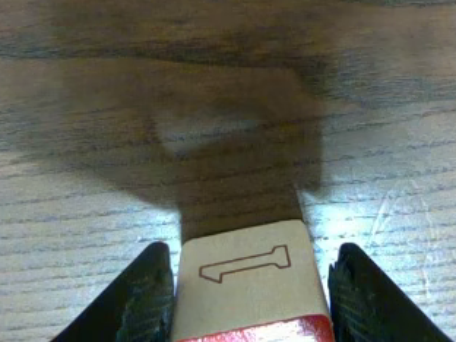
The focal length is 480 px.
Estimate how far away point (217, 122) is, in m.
0.10
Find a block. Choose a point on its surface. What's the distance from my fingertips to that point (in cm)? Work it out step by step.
Where the fingertips would meet: pixel (242, 271), depth ≈ 9.5 cm
Block: pixel (252, 319), depth ≈ 8.2 cm
Ahead = object depth − fingertip depth = 8.2 − 9.5 = -1.3 cm
Right of the fingertips ≈ 0.2 cm
Down from the fingertips ≈ 0.4 cm
Straight-line distance = √(ahead² + right² + down²) = √((-1.3)² + 0.2² + 0.4²) = 1.4 cm
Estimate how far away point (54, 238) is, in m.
0.11
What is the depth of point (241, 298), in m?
0.09
